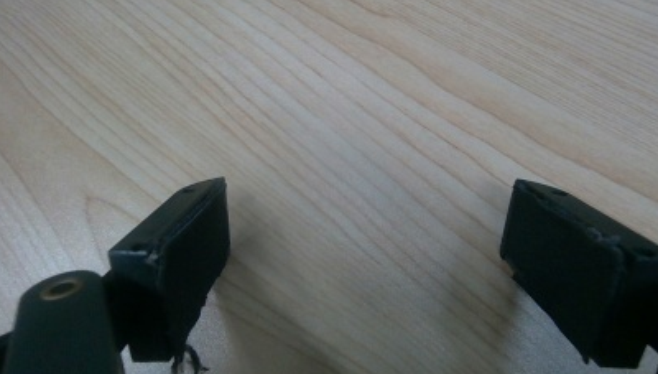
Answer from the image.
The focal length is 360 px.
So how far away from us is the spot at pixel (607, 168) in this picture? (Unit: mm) 113mm
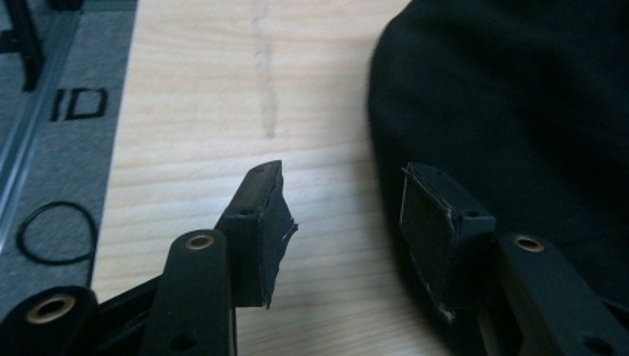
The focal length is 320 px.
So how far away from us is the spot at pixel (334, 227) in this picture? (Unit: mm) 154mm
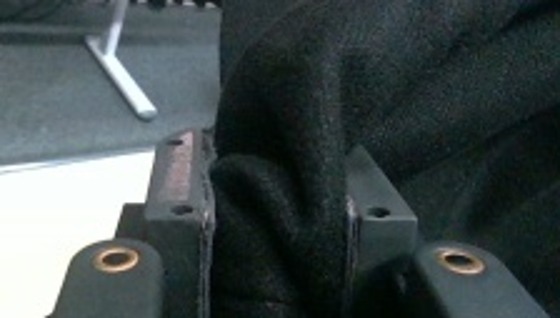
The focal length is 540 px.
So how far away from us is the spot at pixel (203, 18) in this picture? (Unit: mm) 2584mm
